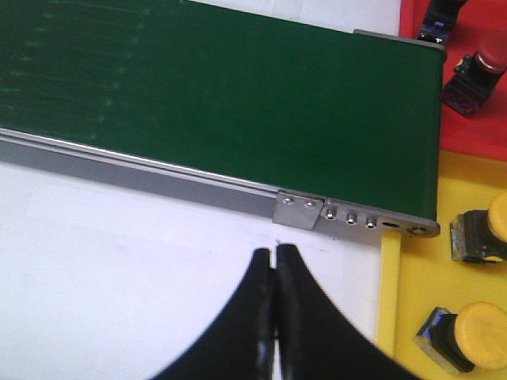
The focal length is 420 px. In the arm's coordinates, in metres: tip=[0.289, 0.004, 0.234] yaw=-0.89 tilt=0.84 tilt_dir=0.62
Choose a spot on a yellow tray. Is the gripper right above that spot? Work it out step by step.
Yellow tray: pixel (433, 280)
Spot straight below the gripper: (262, 347)
Gap right in the image ≈ 0.136 m
Gap up in the image ≈ 0.048 m
Image right, in the arm's axes = (cos(yaw), sin(yaw)) = (cos(-0.89), sin(-0.89)) = (0.629, -0.777)
Image up, in the arm's axes = (-sin(yaw), cos(yaw)) = (0.777, 0.629)
Move = gap right × image right + gap up × image up = 0.136 × (0.629, -0.777) + 0.048 × (0.777, 0.629) = (0.123, -0.075) m
Goal = tip + move = (0.289, 0.004) + (0.123, -0.075) = (0.412, -0.071) m
Distance to move = √(0.123² + (-0.075)²) = 0.144 m
Lined up (within 0.02 m)? 0.144 ≥ 0.02, so no
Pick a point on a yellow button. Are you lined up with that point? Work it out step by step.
Yellow button: pixel (486, 333)
Spot straight below the gripper: (262, 347)
Gap right in the image ≈ 0.131 m
Gap up in the image ≈ 0.001 m
Image right, in the arm's axes = (cos(yaw), sin(yaw)) = (cos(-0.89), sin(-0.89)) = (0.629, -0.777)
Image up, in the arm's axes = (-sin(yaw), cos(yaw)) = (0.777, 0.629)
Move = gap right × image right + gap up × image up = 0.131 × (0.629, -0.777) + 0.001 × (0.777, 0.629) = (0.083, -0.101) m
Goal = tip + move = (0.289, 0.004) + (0.083, -0.101) = (0.372, -0.097) m
Distance to move = √(0.083² + (-0.101)²) = 0.131 m
Lined up (within 0.02 m)? 0.131 ≥ 0.02, so no
